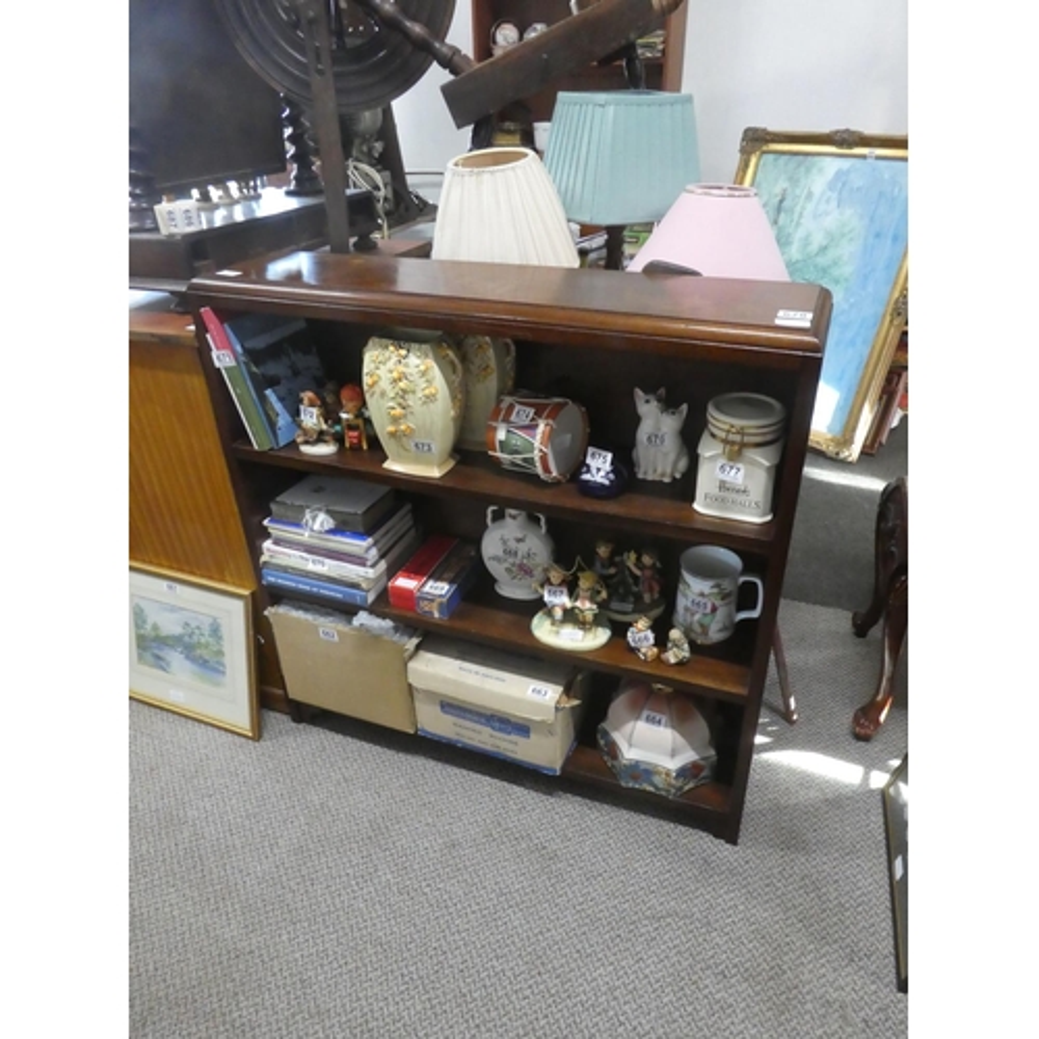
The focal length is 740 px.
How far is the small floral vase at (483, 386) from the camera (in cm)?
125.2
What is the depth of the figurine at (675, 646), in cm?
126.2
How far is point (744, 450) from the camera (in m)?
1.07
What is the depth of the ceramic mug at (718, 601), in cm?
129.3
